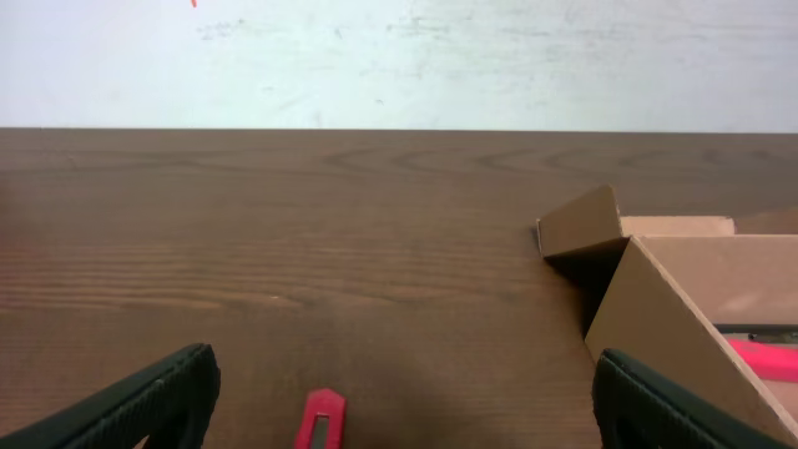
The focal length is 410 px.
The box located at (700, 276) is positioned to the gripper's right.
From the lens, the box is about 26.7 centimetres away.
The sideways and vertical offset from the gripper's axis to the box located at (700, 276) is 19.8 centimetres to the right and 7.6 centimetres down.
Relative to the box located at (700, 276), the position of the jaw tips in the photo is lower.
